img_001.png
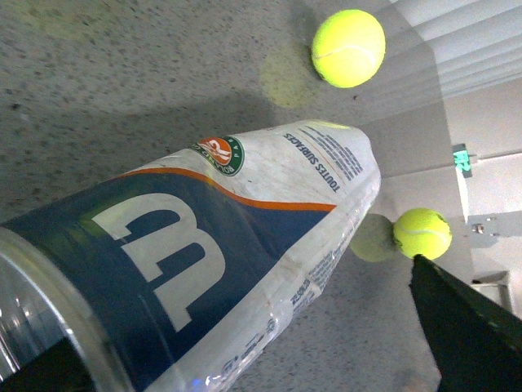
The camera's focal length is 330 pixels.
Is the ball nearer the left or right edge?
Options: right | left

right

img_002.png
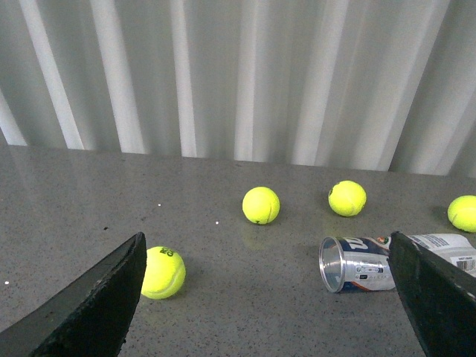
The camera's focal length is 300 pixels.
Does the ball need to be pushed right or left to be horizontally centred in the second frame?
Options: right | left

right

